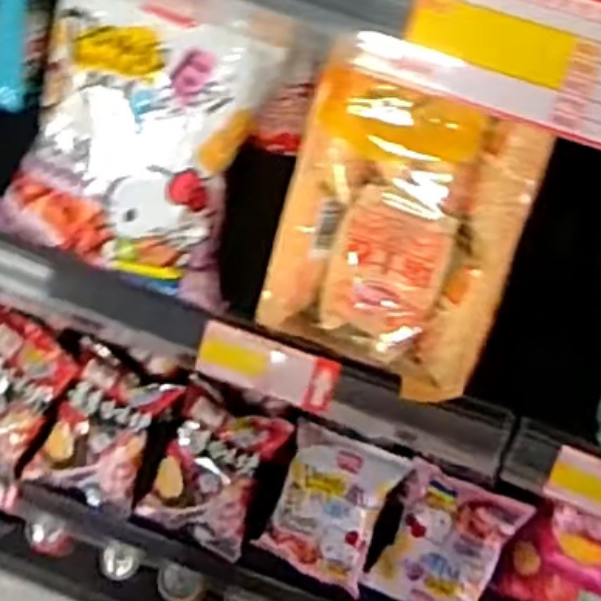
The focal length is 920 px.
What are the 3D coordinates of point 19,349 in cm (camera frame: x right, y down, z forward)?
(-32.6, 5.1, 110.4)

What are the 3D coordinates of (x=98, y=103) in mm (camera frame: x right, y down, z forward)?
(-123, -122, 556)

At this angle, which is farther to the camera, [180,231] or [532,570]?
[532,570]

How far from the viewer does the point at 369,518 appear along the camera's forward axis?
1.07m

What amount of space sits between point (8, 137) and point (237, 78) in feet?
0.79

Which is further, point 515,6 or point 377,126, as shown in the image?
point 377,126

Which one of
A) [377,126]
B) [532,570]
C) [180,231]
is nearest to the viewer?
[377,126]

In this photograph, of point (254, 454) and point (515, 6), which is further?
point (254, 454)

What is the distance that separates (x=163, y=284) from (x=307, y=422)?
0.50 meters

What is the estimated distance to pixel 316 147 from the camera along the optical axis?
53.3cm

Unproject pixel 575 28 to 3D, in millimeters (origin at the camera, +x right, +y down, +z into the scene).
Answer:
(74, -73, 237)

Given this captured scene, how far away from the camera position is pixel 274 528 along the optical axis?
3.550ft

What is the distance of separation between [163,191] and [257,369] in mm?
137

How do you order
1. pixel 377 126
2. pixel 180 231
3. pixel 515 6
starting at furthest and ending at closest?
pixel 180 231
pixel 377 126
pixel 515 6

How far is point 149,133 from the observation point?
552mm

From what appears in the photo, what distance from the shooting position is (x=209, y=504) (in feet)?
3.54

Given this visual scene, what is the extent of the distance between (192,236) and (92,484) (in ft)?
1.95

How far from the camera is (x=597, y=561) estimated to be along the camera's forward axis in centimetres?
103.8

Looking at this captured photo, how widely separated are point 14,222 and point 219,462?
0.52 metres

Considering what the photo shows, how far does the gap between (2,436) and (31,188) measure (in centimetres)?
58.9

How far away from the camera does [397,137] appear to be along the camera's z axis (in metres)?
0.52

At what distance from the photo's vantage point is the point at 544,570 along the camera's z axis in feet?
3.47

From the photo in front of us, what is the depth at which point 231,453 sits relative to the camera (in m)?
1.07
